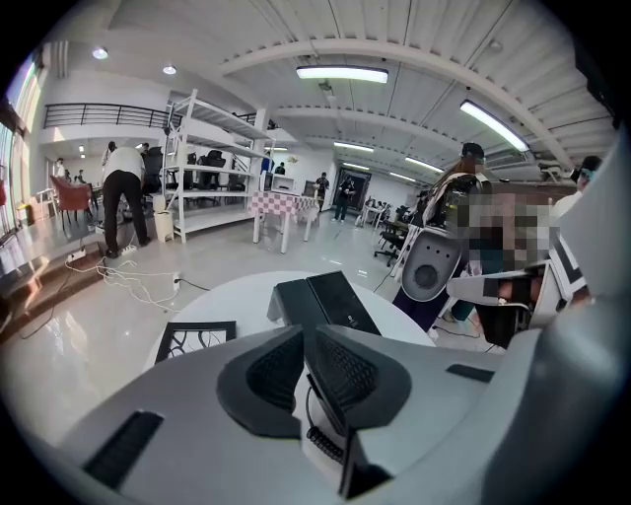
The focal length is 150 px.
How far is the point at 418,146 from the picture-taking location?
9.810 feet

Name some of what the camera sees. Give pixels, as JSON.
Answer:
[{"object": "railed mezzanine", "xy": [93, 116]}]

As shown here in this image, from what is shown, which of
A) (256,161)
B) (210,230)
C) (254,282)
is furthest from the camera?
(256,161)

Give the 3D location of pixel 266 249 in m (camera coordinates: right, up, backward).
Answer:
(-0.625, 0.098, -2.047)

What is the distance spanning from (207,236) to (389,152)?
17.908 feet

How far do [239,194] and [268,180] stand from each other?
1.001 metres

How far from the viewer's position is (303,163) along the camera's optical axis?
16.031 feet

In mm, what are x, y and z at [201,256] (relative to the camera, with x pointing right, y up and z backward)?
(-1258, -10, -1493)

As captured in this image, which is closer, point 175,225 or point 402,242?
point 175,225

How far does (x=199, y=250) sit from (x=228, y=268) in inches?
22.92

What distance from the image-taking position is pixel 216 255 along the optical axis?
1.593 meters

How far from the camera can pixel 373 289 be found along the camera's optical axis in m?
1.664

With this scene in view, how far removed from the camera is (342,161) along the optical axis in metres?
4.840

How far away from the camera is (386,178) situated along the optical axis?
4599mm

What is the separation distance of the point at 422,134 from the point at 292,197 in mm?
3293

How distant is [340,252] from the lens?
2541 millimetres

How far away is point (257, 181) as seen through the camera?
3.238 m

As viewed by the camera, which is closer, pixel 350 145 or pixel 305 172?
pixel 350 145
